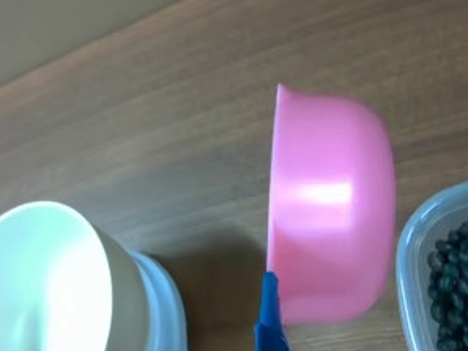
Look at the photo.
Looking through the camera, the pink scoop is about 127 millimetres away.
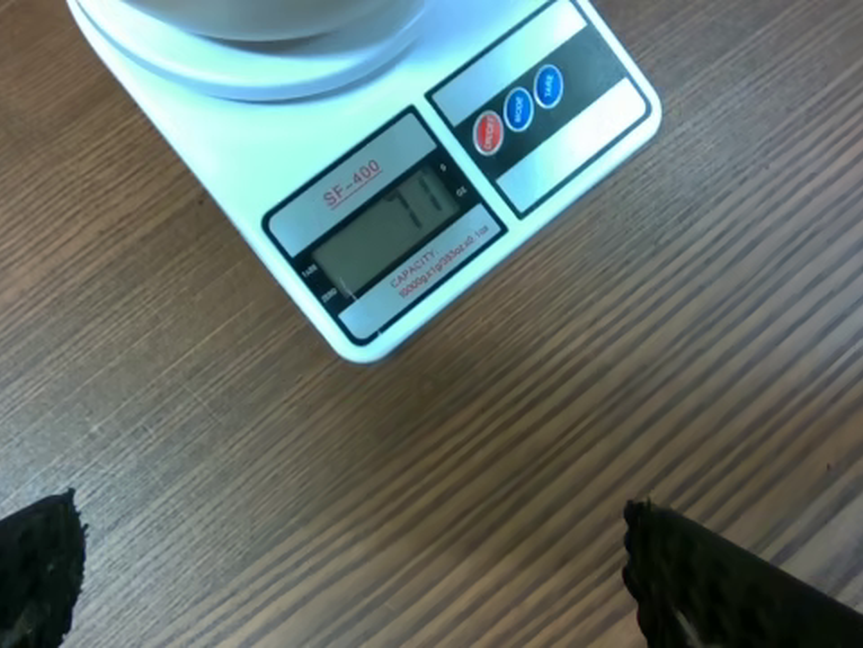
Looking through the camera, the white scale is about 201 millimetres away.
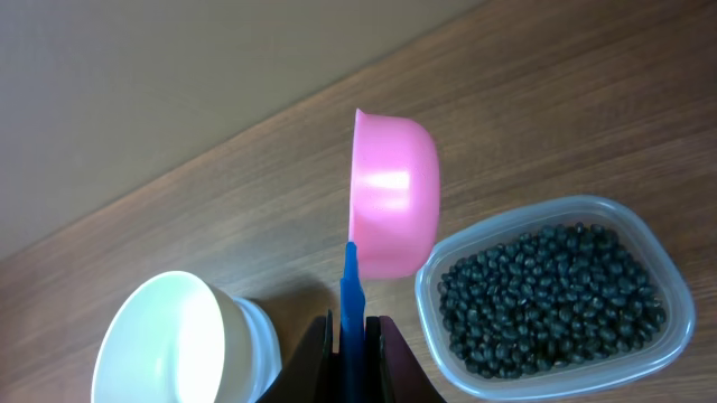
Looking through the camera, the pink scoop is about 129 millimetres away.
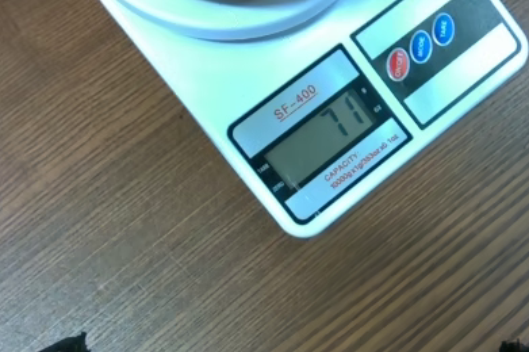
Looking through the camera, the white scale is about 201 millimetres away.
